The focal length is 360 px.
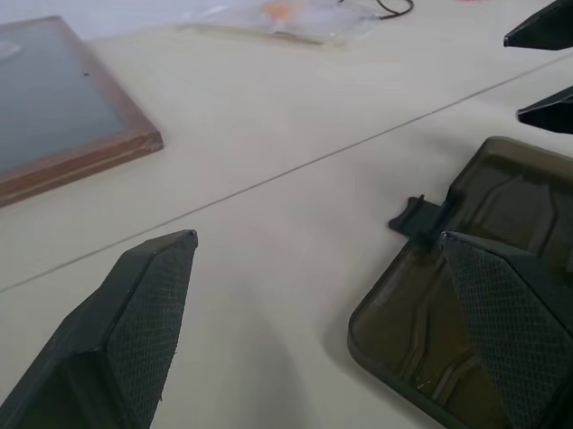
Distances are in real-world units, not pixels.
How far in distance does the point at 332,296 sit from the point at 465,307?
4.24 inches

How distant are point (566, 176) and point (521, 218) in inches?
2.47

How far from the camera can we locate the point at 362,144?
0.298 meters

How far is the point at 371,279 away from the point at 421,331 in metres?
0.039

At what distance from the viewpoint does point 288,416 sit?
0.151 metres

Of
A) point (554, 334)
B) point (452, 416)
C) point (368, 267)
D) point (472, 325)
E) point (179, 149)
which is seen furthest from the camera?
point (179, 149)

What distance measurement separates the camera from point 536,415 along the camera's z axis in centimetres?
6.4

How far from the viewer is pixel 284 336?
177mm

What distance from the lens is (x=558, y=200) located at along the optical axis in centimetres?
23.2

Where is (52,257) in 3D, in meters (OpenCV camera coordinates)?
(-0.149, 0.028, 0.225)

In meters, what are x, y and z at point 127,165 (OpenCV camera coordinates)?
(-0.130, -0.040, 0.291)

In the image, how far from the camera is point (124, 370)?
6.0 cm

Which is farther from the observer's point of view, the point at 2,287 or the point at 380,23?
the point at 380,23

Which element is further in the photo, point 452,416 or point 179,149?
point 179,149

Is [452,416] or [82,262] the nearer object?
[452,416]

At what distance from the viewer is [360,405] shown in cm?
15.4

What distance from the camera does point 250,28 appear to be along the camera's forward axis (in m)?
0.477

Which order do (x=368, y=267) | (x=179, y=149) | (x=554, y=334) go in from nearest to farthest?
(x=554, y=334)
(x=368, y=267)
(x=179, y=149)

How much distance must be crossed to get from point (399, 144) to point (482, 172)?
68 millimetres

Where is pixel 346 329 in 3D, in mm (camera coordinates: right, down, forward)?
(30, 58, 180)

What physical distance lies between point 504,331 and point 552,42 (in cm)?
22.8

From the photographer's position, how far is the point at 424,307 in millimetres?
180
